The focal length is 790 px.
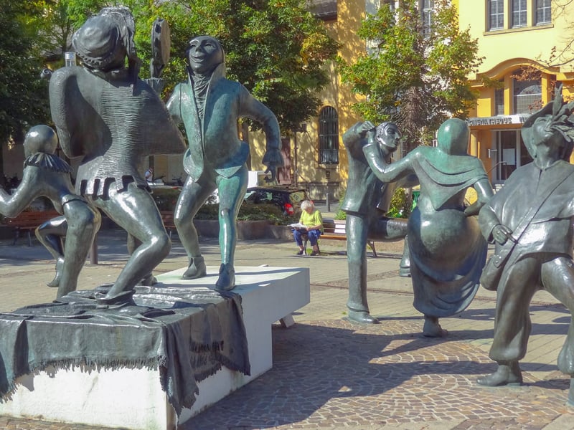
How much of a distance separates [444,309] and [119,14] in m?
3.68

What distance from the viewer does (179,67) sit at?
19.7 m

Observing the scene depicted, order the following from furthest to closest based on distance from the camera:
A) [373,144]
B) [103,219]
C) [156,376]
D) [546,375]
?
[103,219] > [373,144] > [546,375] > [156,376]

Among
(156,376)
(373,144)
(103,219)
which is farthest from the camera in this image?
(103,219)

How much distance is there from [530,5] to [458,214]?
21.8 m

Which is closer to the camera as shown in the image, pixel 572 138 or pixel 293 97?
pixel 572 138

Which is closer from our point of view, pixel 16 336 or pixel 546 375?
pixel 16 336

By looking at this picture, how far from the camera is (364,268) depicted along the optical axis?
7.61 meters

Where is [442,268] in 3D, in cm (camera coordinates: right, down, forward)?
(133, 46, 674)

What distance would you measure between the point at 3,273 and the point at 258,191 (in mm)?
8945

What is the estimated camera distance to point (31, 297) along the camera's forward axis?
9.80 meters

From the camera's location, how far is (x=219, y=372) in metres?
5.20

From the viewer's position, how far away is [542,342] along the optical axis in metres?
6.84

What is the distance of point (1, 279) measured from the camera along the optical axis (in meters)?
11.6

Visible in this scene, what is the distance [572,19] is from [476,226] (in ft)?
69.0

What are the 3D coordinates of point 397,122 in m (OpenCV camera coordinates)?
(2.67, -2.25, 19.08)

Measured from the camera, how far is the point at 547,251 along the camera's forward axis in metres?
4.82

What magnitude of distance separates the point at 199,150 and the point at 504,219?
8.05 feet

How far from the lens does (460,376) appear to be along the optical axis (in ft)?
18.6

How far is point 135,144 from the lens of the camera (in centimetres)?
508

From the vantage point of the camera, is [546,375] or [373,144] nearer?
[546,375]

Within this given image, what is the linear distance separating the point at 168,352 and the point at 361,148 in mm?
3603

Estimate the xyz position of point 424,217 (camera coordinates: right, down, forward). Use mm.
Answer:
(1162, 21, 6652)
